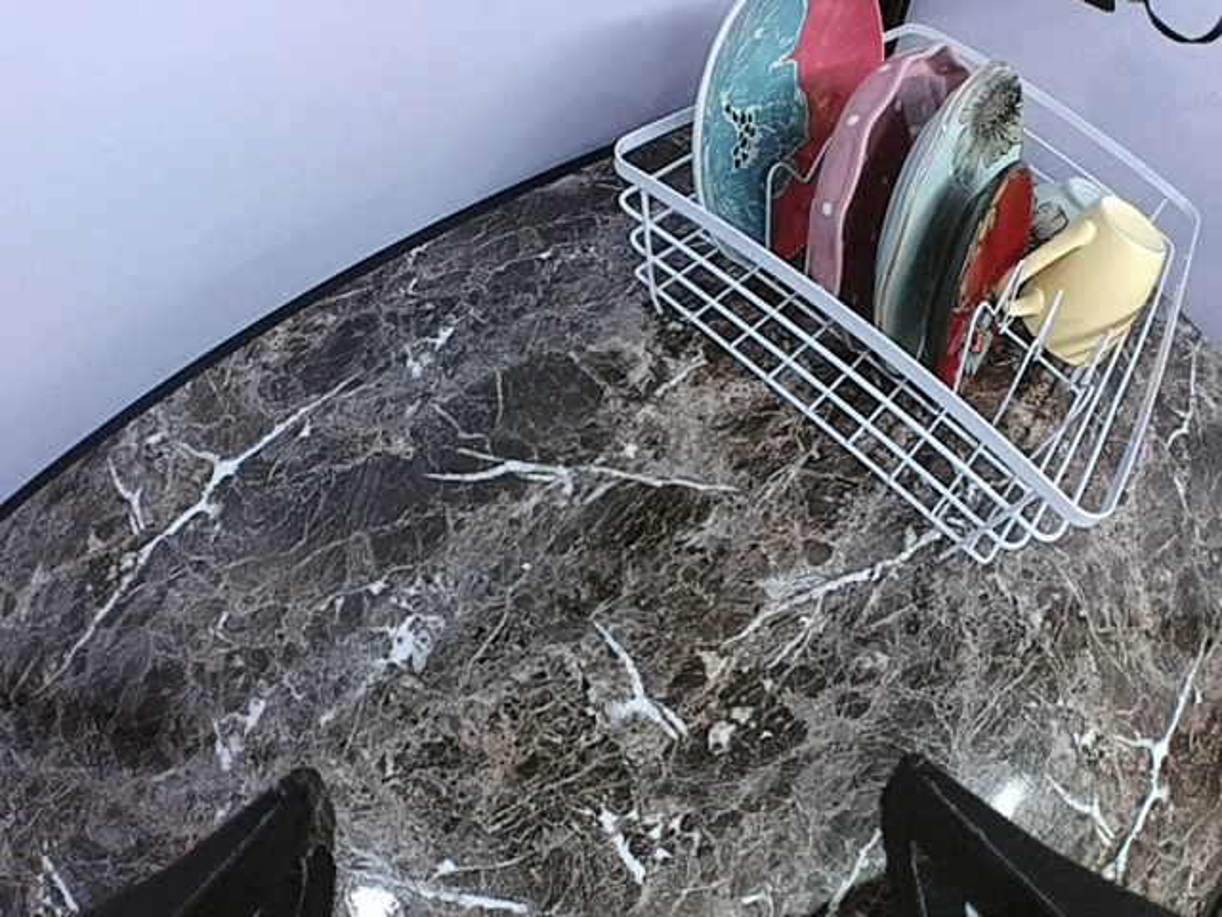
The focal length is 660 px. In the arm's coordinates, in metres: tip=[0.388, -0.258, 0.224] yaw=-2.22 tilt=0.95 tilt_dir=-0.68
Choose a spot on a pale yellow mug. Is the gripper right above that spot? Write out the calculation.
Pale yellow mug: at (1104, 258)
Going straight down, the gripper lands at: (590, 811)
Offset right in the image ≈ 0.319 m
Offset up in the image ≈ 0.260 m
Image right, in the arm's axes = (cos(yaw), sin(yaw)) = (cos(-2.22), sin(-2.22)) = (-0.605, -0.797)
Image up, in the arm's axes = (-sin(yaw), cos(yaw)) = (0.797, -0.605)
Move = offset right × image right + offset up × image up = 0.319 × (-0.605, -0.797) + 0.260 × (0.797, -0.605) = (0.014, -0.412) m
Target = tip + move = (0.388, -0.258) + (0.014, -0.412) = (0.402, -0.670) m
Length of the move = √(0.014² + (-0.412)²) = 0.412 m
Lined up (within 0.02 m)? 0.412 ≥ 0.02, so no
